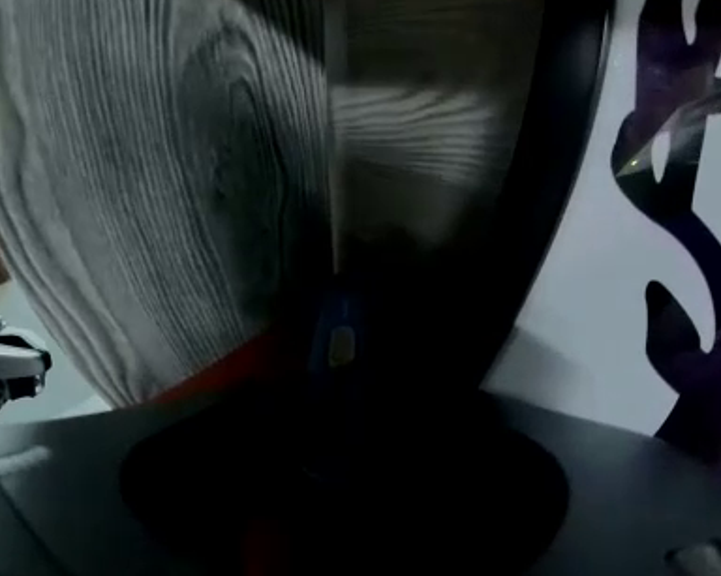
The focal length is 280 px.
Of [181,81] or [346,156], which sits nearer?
[181,81]

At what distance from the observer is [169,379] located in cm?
10.2

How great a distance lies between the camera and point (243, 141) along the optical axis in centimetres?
8.2

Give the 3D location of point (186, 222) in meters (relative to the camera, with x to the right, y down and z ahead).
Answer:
(-0.057, -0.020, 0.082)

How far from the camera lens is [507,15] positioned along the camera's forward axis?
0.046 metres

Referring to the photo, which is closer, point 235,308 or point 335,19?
point 335,19

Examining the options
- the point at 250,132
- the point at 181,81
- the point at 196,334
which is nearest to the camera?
the point at 181,81

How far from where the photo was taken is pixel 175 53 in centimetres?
5.3

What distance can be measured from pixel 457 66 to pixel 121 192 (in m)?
0.101

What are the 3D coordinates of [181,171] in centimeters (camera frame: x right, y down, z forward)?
(-5.5, -3.4, 7.2)

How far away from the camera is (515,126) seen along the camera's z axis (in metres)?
0.062

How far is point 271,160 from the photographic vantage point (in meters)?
0.093

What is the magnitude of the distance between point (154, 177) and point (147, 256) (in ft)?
0.084

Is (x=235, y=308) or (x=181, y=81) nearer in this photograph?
(x=181, y=81)

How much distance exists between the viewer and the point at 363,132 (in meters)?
0.094

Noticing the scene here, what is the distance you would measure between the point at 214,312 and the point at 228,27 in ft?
0.336

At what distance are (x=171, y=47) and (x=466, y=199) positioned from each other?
0.326 feet

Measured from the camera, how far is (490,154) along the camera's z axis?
7.1cm

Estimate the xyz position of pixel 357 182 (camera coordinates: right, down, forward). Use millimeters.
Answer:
(-1, -43, 110)

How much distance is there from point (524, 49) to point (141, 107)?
0.102 metres

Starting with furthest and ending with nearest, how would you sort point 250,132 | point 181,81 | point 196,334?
point 196,334 > point 250,132 > point 181,81

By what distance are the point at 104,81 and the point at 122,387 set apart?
103mm

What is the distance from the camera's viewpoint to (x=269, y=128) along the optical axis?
0.288 feet
